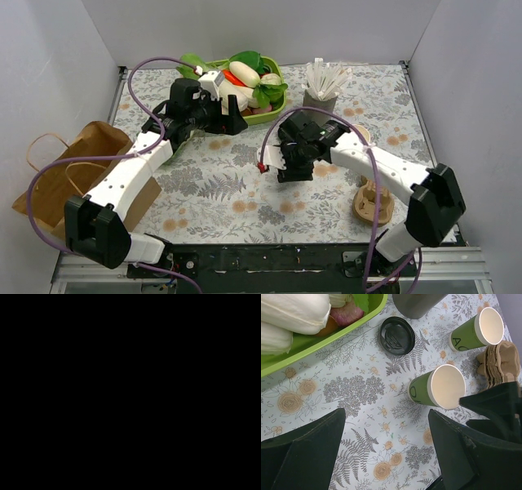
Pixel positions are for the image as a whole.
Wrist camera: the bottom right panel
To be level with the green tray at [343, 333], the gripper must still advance sixteen centimetres.
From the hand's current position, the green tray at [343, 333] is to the left.
